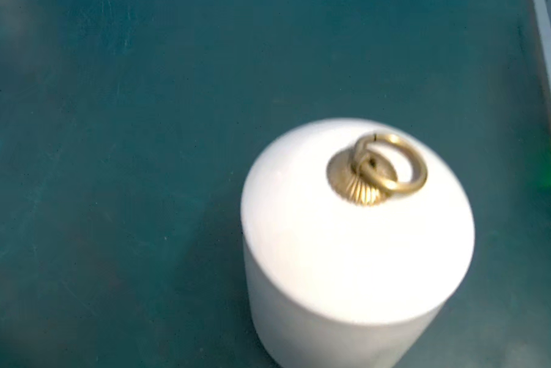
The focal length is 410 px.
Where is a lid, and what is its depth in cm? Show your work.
Position in the image: (367, 264)
Edge pixels: (251, 169), (464, 275)
Size in the image = sqrt((464 - 251)^2 + (275 - 169)^2) = 238 px
Real size ≈ 7.0 cm
Depth = focal length * real size / size in the image = 410 * 7.0 / 238 = 12.1 cm
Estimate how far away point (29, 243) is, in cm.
19.9
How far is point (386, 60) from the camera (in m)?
0.293
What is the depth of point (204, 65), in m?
0.282
